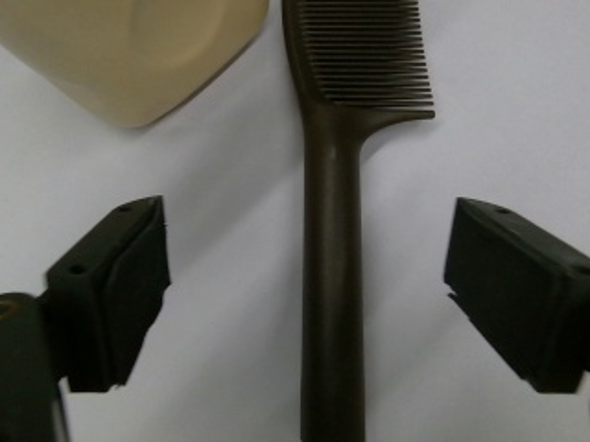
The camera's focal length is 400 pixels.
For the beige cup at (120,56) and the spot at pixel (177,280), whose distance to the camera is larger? The spot at pixel (177,280).
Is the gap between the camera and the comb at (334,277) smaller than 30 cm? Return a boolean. True
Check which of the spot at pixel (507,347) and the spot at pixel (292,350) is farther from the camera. The spot at pixel (292,350).
